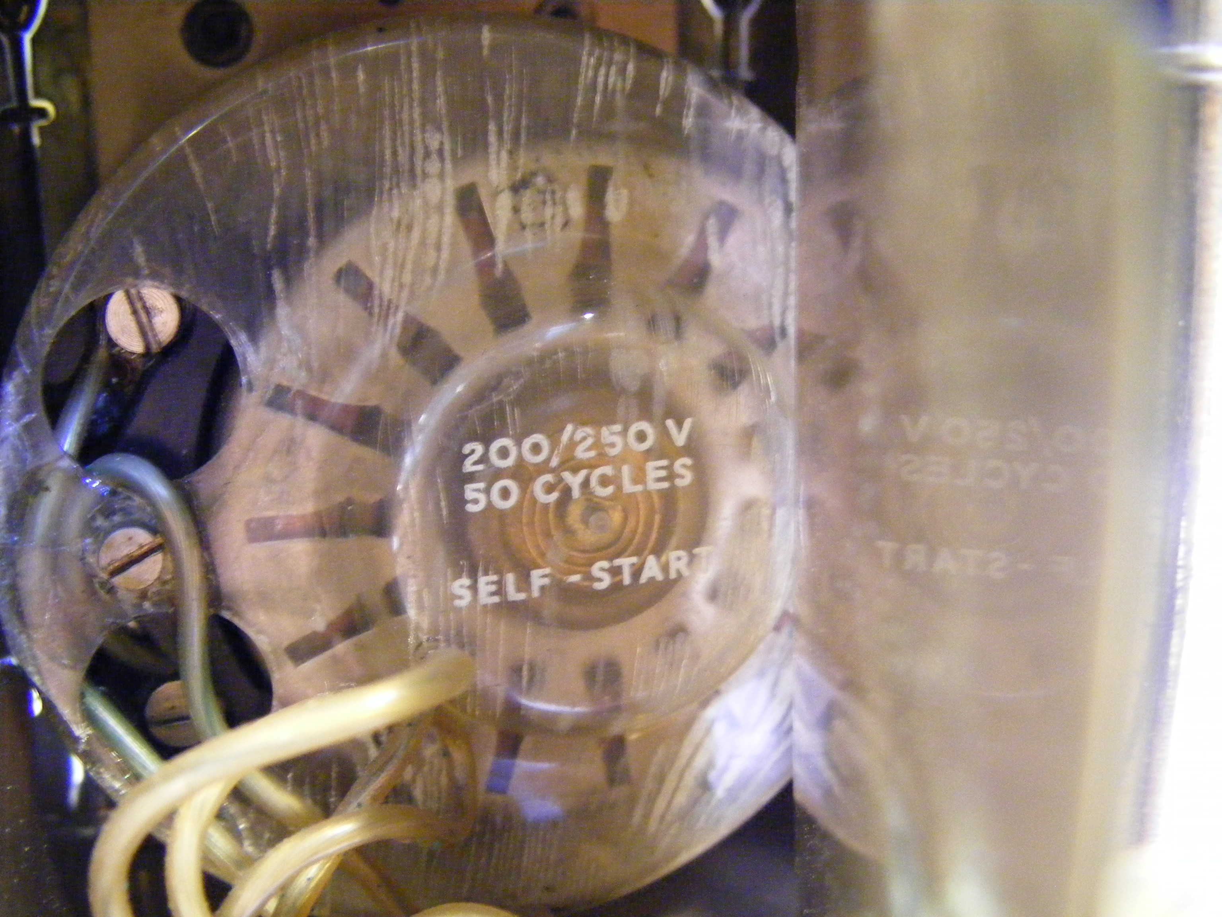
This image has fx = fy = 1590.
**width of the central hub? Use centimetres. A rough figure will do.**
2

